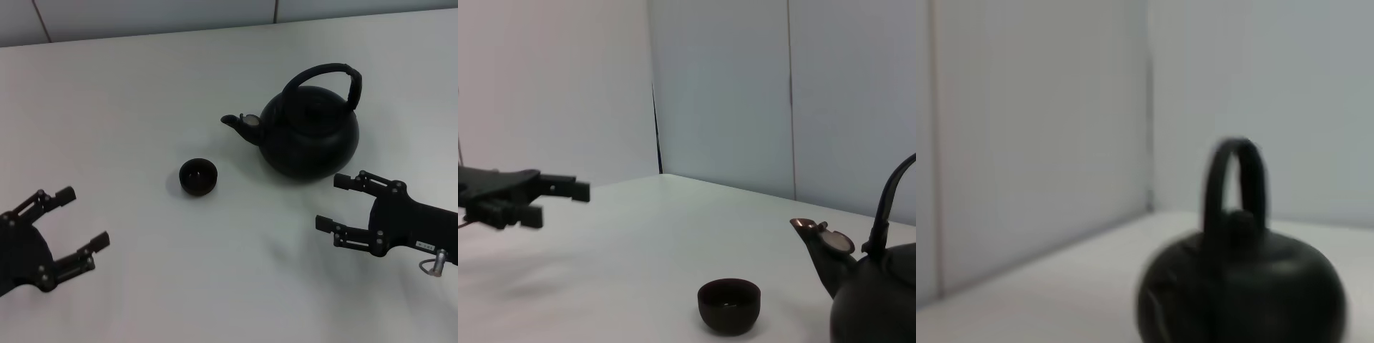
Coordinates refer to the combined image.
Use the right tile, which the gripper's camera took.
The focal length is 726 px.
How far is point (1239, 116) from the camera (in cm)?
90.5
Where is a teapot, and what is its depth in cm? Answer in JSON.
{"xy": [1240, 300], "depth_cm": 41.8}
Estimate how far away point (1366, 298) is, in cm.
61.2
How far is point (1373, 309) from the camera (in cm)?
58.8
